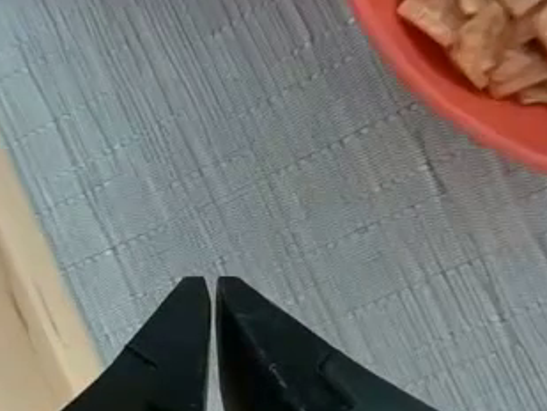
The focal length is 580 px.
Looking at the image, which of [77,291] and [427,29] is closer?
[427,29]

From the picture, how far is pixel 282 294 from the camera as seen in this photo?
0.689ft

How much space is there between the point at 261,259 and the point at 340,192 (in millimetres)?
36

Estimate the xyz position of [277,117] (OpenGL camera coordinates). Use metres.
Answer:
(0.000, 0.030, -0.205)

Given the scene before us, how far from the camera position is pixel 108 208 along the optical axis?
0.214 m

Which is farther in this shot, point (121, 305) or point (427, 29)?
point (121, 305)

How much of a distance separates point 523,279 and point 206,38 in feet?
0.435

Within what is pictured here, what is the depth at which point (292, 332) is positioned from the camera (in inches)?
3.29

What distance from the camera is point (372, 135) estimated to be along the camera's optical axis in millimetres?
203

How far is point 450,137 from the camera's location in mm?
201

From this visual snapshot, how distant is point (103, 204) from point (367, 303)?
102mm

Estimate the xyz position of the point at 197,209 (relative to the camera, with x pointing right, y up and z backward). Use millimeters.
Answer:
(-28, -2, -210)

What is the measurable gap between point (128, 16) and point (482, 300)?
6.18 inches

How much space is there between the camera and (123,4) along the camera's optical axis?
206mm

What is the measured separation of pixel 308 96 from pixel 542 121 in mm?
70

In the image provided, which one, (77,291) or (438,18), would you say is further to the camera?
(77,291)

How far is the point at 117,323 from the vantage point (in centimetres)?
21.7

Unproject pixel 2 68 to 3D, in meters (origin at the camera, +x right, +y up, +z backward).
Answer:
(-0.106, 0.054, -0.213)

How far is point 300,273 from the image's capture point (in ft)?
0.685

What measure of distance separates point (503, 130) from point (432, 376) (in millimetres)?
99

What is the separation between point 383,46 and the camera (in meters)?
0.133
